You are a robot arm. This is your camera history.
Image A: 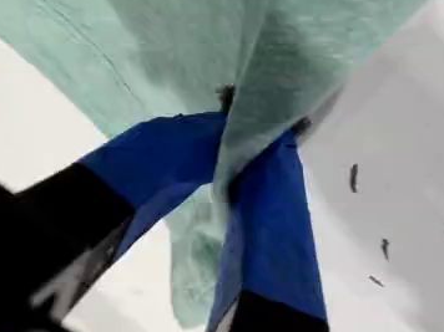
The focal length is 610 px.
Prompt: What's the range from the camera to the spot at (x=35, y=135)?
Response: 23.7 cm.

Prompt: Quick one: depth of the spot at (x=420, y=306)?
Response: 21.9 cm.

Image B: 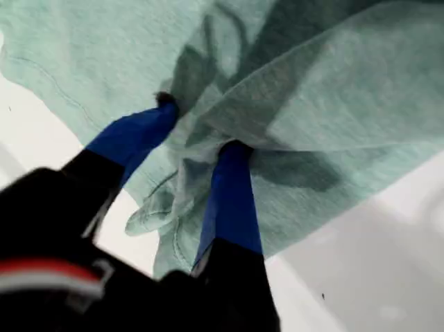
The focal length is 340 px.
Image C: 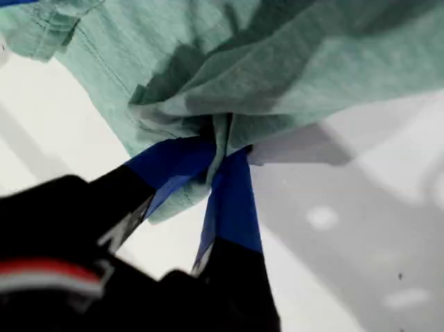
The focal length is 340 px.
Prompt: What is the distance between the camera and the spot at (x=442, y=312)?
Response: 13.4 cm.

